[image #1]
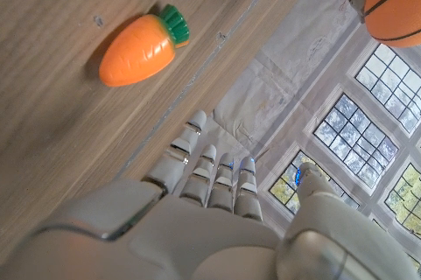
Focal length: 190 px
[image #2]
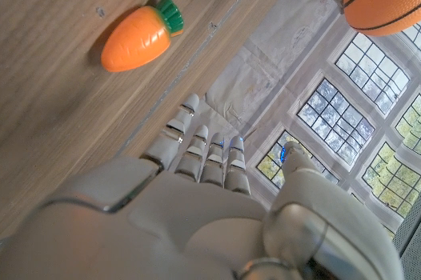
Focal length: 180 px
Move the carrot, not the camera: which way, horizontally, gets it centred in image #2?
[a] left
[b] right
b
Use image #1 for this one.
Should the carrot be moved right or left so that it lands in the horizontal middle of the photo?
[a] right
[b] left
a
